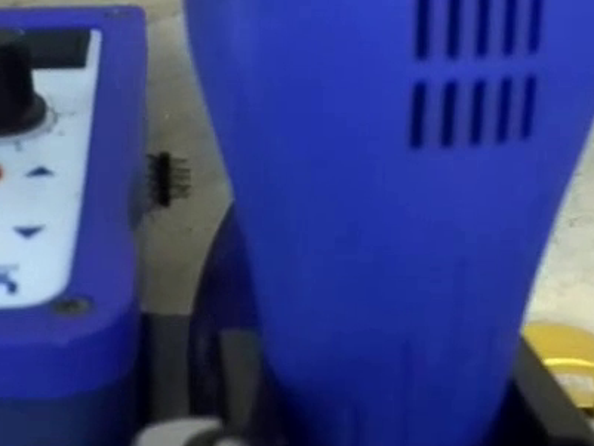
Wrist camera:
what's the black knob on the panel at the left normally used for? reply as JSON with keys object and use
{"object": "black knob", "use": "turning by hand to adjust a setting"}
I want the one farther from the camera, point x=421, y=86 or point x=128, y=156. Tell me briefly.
Point x=128, y=156 is deeper.
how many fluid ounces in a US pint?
16 fluid ounces
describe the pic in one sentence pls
A blurry close-up of a tapered blue plastic casing with two rows of dark slots, next to a blue unit with a white control panel on the left and a partly visible yellow item at the lower right.
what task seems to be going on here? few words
Unclear from this one frame
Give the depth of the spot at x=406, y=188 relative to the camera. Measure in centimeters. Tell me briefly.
Looks like 12.9cm.
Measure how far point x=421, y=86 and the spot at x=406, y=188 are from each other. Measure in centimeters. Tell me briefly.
approx 1.2cm
